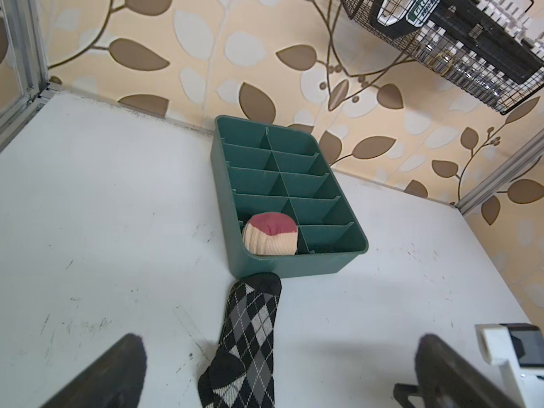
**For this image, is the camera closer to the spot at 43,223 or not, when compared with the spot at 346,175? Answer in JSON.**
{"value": true}

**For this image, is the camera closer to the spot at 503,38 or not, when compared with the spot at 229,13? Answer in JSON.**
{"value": true}

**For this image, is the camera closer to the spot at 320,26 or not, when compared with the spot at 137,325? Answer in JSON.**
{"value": false}

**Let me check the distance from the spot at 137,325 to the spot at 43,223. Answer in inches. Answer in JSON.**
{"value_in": 7.2}

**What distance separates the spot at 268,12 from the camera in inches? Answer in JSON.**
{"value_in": 19.8}

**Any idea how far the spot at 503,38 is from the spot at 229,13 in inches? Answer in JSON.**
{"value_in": 17.8}

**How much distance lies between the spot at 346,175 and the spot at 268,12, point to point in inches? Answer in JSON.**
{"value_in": 16.4}

